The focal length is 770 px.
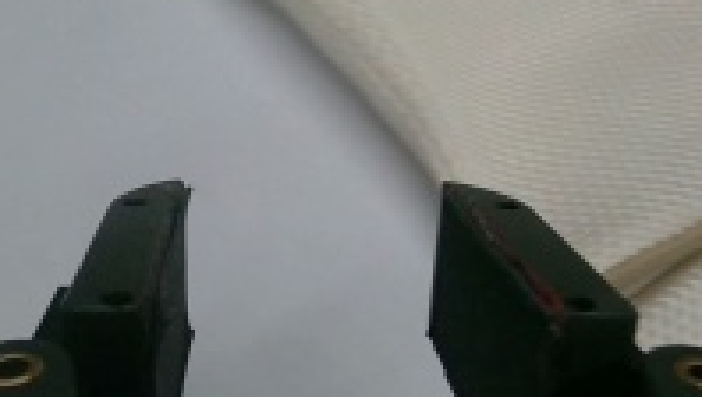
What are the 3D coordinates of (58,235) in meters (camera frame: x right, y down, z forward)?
(-0.073, 0.009, 0.185)

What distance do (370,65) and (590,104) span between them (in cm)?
6.8

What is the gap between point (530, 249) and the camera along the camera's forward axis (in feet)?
0.29

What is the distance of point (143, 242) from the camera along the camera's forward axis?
0.278ft

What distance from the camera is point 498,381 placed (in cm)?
8.7

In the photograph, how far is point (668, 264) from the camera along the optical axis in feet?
0.71

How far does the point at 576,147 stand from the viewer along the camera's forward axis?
23.0cm

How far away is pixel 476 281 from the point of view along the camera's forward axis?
0.09 m

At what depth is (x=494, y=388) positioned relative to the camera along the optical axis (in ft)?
0.29

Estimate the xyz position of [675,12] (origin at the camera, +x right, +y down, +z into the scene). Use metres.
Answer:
(0.112, -0.065, 0.290)

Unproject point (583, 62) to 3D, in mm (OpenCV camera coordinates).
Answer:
(72, -43, 258)

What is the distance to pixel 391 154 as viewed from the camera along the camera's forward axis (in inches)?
9.00

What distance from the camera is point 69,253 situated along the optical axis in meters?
0.18

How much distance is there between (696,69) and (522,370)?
218 mm
